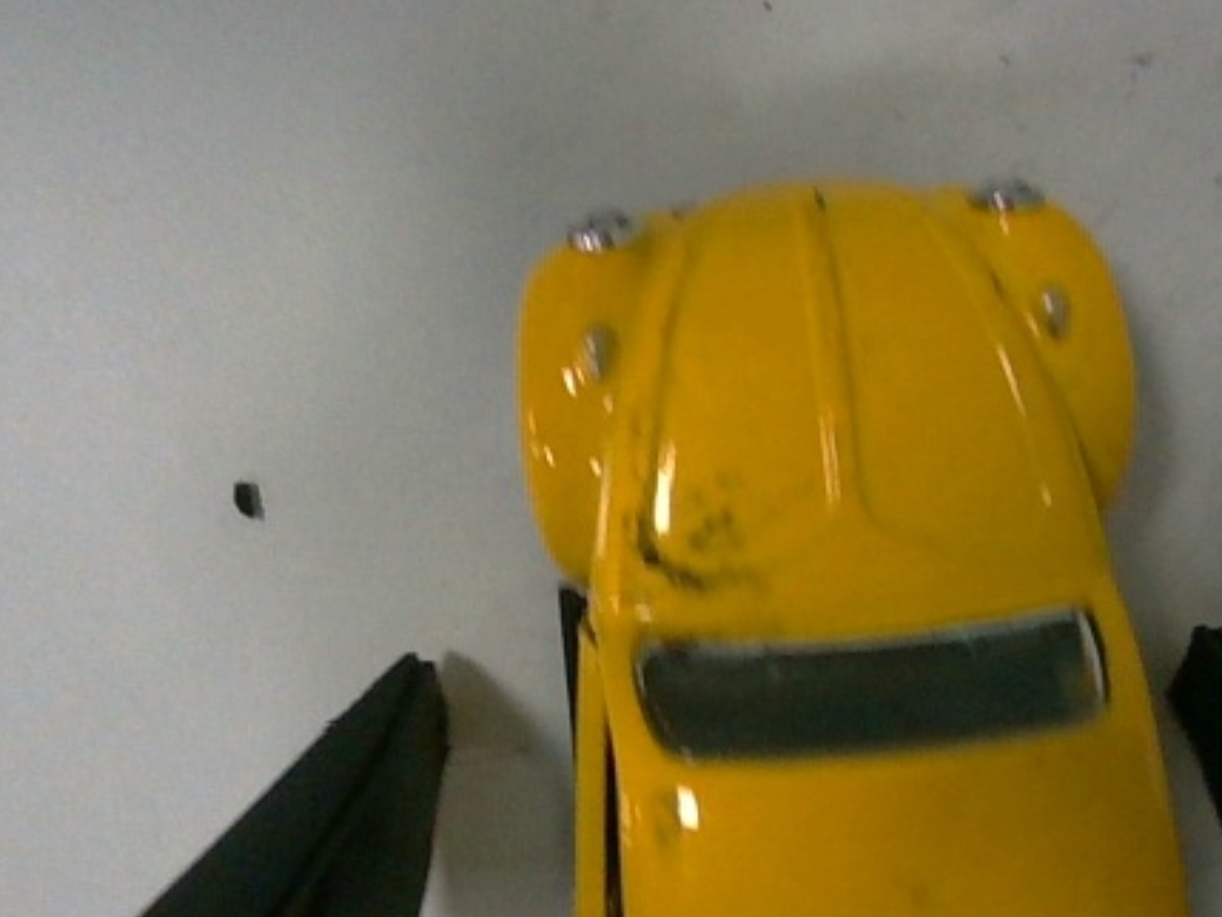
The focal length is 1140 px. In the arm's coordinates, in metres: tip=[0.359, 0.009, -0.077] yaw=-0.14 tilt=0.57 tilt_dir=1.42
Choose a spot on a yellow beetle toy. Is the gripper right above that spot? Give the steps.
Yellow beetle toy: at (858, 633)
Where the gripper would land: (759, 672)
Offset right in the picture ≈ 0.005 m
Offset up in the picture ≈ 0.007 m
Picture right, in the arm's axes = (cos(yaw), sin(yaw)) = (cos(-0.14), sin(-0.14)) = (0.990, -0.140)
Picture up, in the arm's axes = (-sin(yaw), cos(yaw)) = (0.140, 0.990)
Move = offset right · picture right + offset up · picture up = 0.005 · (0.990, -0.140) + 0.007 · (0.140, 0.990) = (0.006, 0.006) m
Goal = tip + move = (0.359, 0.009) + (0.006, 0.006) = (0.365, 0.015) m
Length of the move = √(0.006² + 0.006²) = 0.008 m
Lined up (within 0.02 m)? 0.008 < 0.02, so yes
